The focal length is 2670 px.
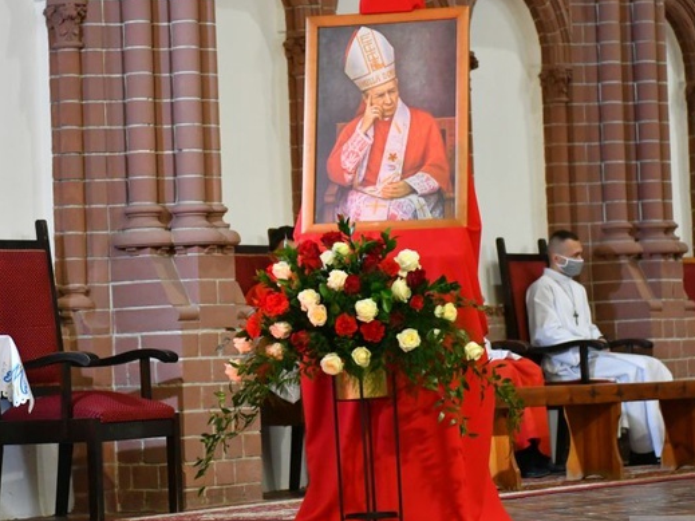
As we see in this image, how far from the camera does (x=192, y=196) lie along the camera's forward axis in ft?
45.2

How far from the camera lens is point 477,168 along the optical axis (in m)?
17.5

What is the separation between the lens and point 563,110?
713 inches

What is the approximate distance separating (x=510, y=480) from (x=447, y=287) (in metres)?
4.65

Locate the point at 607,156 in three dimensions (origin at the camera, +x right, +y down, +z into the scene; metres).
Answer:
(1.75, -0.70, 18.07)

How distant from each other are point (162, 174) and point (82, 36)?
83 cm

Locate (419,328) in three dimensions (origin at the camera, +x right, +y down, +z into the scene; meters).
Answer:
(0.24, 0.23, 8.99)

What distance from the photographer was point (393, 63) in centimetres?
965

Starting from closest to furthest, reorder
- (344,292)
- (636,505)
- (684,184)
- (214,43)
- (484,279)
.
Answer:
(344,292)
(636,505)
(214,43)
(484,279)
(684,184)

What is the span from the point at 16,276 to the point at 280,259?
392cm

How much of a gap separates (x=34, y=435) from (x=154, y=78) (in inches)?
96.2

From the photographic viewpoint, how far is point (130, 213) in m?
13.8

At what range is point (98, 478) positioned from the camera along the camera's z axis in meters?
12.2

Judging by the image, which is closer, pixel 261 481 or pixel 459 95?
pixel 459 95

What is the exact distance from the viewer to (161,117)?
13.9 metres

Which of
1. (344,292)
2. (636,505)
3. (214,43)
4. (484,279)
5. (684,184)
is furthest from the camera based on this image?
(684,184)

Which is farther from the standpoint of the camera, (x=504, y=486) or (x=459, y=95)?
(x=504, y=486)

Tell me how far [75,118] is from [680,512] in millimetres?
4182

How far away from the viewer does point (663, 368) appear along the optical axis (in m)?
16.3

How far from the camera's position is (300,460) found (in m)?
14.7

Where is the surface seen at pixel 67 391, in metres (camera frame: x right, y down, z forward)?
(-1.27, 0.60, 12.11)

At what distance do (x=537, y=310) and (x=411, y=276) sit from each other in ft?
24.2

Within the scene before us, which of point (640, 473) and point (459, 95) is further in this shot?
point (640, 473)
